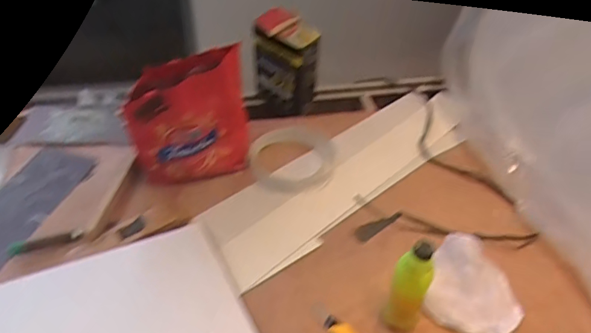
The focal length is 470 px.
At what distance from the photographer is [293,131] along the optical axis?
1.240m

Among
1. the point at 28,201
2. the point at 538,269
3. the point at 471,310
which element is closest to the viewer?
the point at 471,310

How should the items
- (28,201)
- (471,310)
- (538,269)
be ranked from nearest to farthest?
(471,310) < (538,269) < (28,201)

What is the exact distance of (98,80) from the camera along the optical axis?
5.422ft

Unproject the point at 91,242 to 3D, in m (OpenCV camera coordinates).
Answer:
(-0.402, 0.149, 0.934)

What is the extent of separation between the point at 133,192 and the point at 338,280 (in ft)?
1.511

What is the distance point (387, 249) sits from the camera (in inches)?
38.50

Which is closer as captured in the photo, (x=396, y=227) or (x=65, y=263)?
(x=65, y=263)

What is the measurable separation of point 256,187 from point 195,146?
178 mm

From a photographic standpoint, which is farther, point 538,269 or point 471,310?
point 538,269

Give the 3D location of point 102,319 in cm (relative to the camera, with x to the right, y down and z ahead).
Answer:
(-31.4, 24.9, 77.2)

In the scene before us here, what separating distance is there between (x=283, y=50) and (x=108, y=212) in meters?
0.546

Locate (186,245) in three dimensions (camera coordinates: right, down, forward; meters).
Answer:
(-0.202, 0.147, 0.878)

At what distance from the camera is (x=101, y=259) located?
861 millimetres

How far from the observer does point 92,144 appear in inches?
45.98

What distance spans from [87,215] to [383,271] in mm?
610

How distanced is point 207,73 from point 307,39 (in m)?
0.241

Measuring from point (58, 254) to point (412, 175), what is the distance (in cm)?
77.0

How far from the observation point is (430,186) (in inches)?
43.71

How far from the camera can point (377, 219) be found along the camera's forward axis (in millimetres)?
1019

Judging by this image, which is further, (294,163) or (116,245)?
(294,163)

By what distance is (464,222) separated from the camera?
44.33 inches

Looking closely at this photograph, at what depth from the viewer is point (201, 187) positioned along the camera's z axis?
108.9cm
